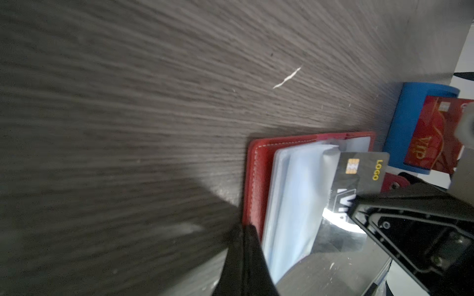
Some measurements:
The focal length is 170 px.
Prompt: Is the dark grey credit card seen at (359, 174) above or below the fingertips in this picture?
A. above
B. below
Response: A

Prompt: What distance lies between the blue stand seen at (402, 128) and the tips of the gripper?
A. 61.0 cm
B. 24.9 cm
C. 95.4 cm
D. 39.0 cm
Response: B

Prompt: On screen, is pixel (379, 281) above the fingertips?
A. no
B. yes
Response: A

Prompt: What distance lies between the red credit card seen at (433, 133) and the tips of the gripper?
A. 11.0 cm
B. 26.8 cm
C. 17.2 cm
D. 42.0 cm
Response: B

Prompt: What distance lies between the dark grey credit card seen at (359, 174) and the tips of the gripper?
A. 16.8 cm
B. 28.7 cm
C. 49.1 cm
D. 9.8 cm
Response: D

